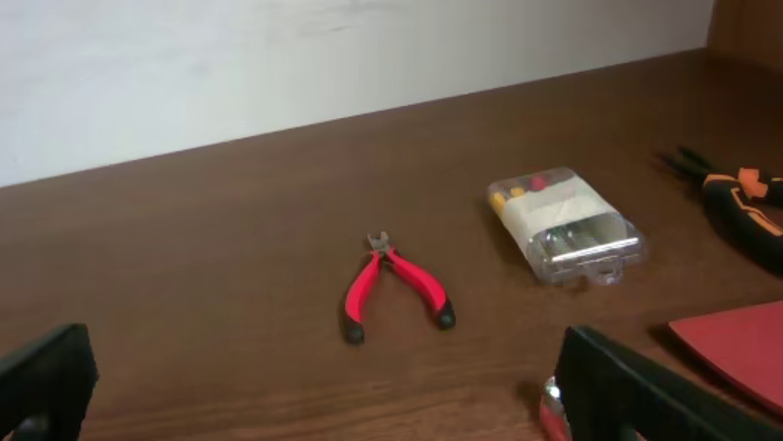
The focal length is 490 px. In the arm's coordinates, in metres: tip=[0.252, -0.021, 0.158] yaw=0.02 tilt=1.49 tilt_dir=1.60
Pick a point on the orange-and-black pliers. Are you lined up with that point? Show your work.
Orange-and-black pliers: pixel (774, 247)
Spot straight below the gripper: below the image
Offset right in the image ≈ 0.262 m
Offset up in the image ≈ 0.177 m
Image right, in the arm's axes = (cos(yaw), sin(yaw)) = (cos(0.02), sin(0.02)) = (1.000, 0.020)
Image up, in the arm's axes = (-sin(yaw), cos(yaw)) = (-0.020, 1.000)
Move = offset right × image right + offset up × image up = 0.262 × (1.000, 0.020) + 0.177 × (-0.020, 1.000) = (0.258, 0.182) m
Goal = tip + move = (0.252, -0.021) + (0.258, 0.182) = (0.510, 0.161) m
Length of the move = √(0.258² + 0.182²) = 0.316 m
Lined up (within 0.02 m)? 0.316 ≥ 0.02, so no
